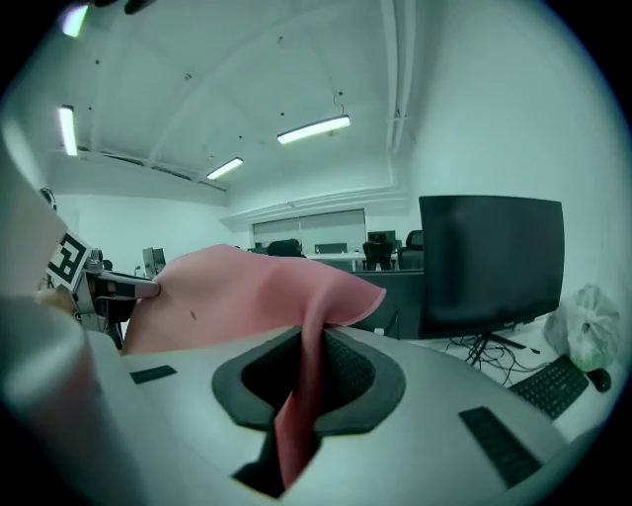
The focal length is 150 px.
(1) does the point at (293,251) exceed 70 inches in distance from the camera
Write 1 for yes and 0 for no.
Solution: 0
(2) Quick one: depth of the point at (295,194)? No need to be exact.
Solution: approximately 366 centimeters
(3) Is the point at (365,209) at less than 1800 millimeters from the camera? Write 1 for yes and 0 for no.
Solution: 0
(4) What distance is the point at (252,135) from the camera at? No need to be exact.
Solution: approximately 248 centimeters
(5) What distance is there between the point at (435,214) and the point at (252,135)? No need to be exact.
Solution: approximately 350 centimeters
